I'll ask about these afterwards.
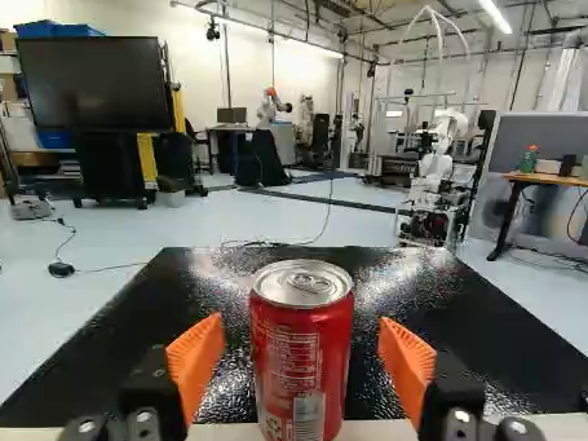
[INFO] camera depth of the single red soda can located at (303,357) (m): 0.15
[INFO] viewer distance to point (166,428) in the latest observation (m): 0.10
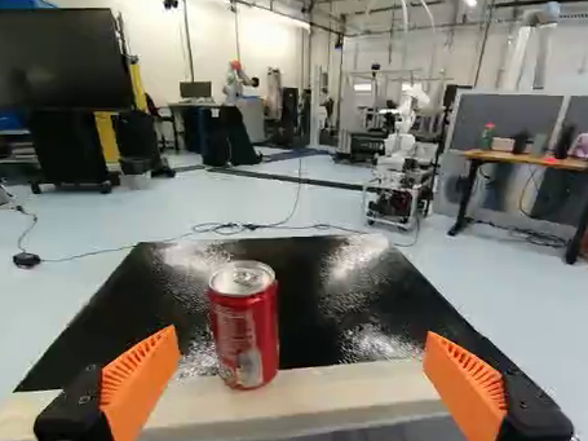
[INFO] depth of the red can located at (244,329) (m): 0.24
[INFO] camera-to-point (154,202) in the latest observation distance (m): 3.64
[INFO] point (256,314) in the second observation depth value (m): 0.24
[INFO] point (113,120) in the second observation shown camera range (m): 4.62
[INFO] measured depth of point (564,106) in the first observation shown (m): 3.20
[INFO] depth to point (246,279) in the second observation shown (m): 0.26
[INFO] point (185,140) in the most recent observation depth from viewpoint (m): 7.56
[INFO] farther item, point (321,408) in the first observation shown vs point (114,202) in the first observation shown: point (114,202) in the first observation shown
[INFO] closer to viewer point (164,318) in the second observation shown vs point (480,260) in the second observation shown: point (164,318) in the second observation shown
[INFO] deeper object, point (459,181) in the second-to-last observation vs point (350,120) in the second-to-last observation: point (350,120) in the second-to-last observation
